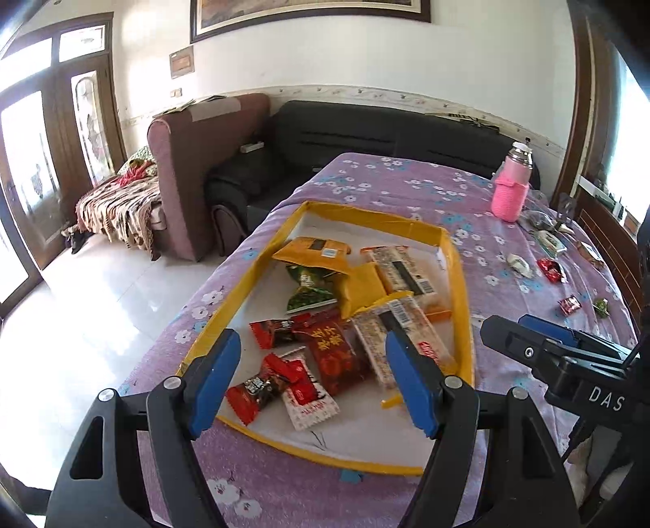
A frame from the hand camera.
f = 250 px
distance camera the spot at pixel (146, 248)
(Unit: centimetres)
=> 142.8 cm
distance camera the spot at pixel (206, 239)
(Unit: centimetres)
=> 146.1 cm
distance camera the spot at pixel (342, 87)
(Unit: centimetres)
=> 141.8 cm
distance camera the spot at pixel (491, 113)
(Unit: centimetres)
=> 115.9 cm
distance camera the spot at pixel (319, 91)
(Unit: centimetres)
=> 148.6 cm
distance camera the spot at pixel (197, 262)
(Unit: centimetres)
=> 148.4 cm
